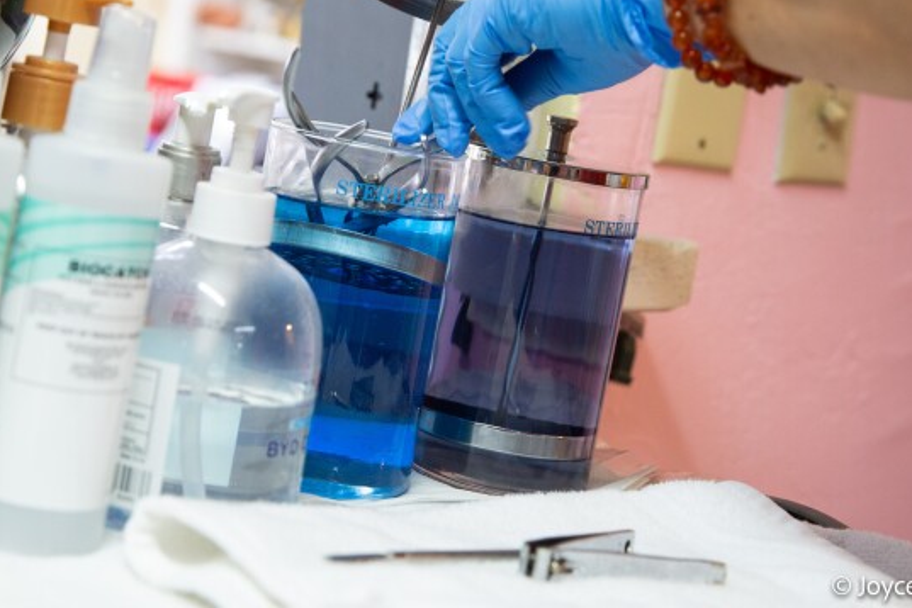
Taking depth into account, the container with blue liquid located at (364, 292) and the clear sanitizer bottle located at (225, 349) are 108 millimeters apart.
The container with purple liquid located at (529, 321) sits 1003 millimeters from the camera.
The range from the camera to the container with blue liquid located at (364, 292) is 920 millimeters.
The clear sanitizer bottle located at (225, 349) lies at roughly 827 millimeters from the camera.
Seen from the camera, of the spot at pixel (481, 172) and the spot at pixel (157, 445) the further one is the spot at pixel (481, 172).
